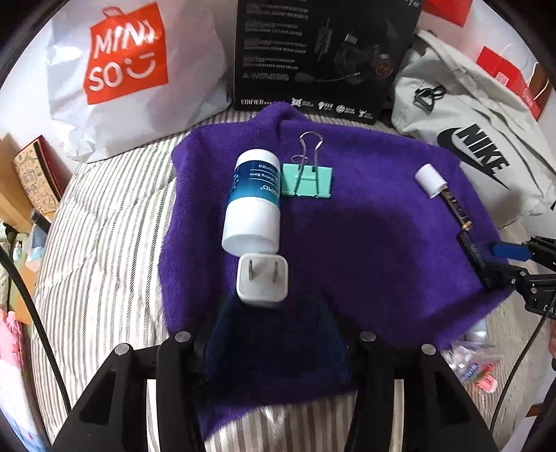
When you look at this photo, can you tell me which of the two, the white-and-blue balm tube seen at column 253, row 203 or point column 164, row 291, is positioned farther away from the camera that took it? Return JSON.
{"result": "white-and-blue balm tube seen at column 253, row 203"}
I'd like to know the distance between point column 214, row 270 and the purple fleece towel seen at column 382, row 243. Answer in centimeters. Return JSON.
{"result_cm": 13.4}
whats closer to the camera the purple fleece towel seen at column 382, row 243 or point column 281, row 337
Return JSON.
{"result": "point column 281, row 337"}
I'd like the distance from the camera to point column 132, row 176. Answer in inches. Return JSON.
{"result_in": 7.1}
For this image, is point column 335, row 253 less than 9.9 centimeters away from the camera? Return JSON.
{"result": false}
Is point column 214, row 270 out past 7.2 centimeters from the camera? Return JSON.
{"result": true}
